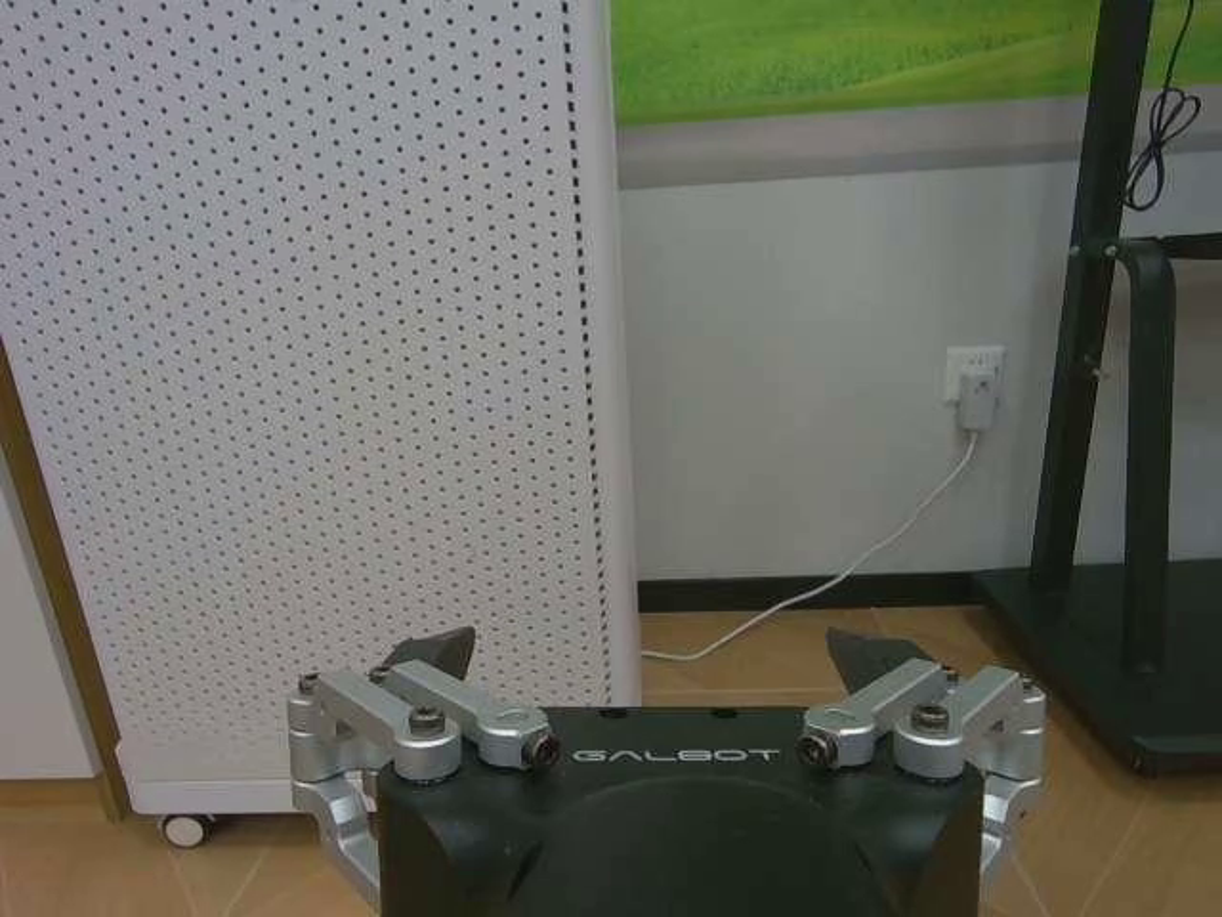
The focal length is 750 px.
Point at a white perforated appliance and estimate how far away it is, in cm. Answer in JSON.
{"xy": [312, 325], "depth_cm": 64.6}
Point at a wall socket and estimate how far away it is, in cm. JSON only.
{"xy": [961, 358], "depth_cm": 113.4}
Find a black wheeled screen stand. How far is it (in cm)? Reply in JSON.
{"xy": [1127, 635], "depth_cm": 90.6}
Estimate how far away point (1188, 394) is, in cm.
113.7
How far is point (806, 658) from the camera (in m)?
1.134
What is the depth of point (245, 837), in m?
0.848
